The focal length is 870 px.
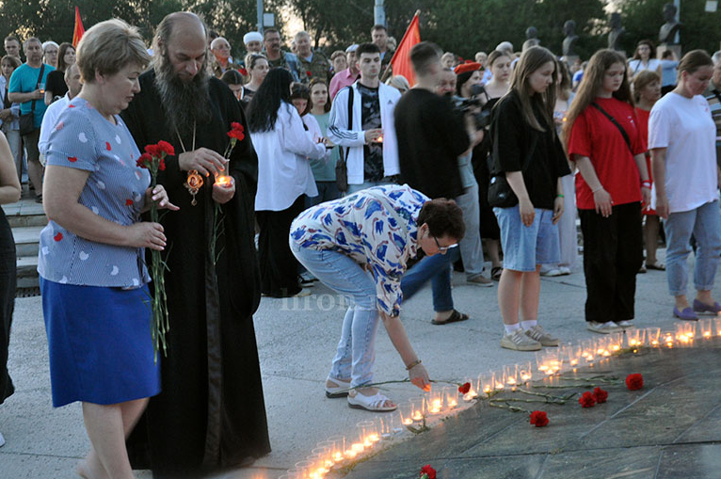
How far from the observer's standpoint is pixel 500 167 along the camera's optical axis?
21.5ft

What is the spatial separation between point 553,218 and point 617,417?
252 centimetres

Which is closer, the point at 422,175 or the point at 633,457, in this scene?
the point at 633,457

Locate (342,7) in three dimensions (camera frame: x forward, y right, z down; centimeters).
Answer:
(5102, -107, -1351)

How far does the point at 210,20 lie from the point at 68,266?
1803 inches

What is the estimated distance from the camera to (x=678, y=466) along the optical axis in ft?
11.5

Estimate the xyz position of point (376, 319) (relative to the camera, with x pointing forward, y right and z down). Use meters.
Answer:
(5.24, 0.09, 0.48)

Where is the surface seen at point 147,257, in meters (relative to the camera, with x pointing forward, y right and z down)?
(4.03, -0.99, 0.08)

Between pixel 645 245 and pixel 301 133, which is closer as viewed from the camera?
pixel 301 133

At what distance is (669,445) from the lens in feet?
12.4

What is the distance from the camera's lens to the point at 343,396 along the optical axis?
5580 millimetres

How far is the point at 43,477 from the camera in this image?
14.3 ft

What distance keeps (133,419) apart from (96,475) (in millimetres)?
415

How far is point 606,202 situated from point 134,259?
420 centimetres

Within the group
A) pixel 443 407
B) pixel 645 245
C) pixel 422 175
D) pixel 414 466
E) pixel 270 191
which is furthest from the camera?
pixel 645 245

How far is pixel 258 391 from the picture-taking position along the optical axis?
4.48m

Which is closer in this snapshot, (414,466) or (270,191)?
(414,466)

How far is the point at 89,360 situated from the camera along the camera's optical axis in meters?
3.45

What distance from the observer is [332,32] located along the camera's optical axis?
52.2 metres

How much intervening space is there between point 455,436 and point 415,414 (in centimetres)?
51

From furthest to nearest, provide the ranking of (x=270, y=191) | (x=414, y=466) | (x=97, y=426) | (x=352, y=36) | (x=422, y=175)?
(x=352, y=36) → (x=270, y=191) → (x=422, y=175) → (x=414, y=466) → (x=97, y=426)

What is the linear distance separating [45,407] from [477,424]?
2.74 metres

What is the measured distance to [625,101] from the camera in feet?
22.8
